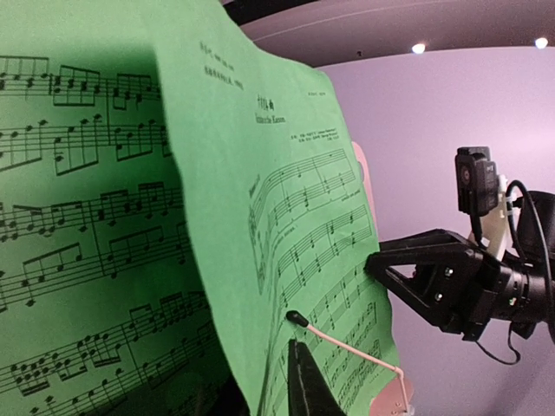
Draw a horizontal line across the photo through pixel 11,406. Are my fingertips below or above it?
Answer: The fingertips appear above pixel 11,406 in the photo.
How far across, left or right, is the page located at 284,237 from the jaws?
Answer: About 4 mm to the right, I think.
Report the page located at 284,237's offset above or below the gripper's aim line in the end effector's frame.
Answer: Moving 8 mm up aligns it.
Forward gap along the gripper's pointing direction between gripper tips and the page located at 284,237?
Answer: 63 mm forward.
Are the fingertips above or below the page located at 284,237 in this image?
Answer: The fingertips appear below the page located at 284,237 in the image.
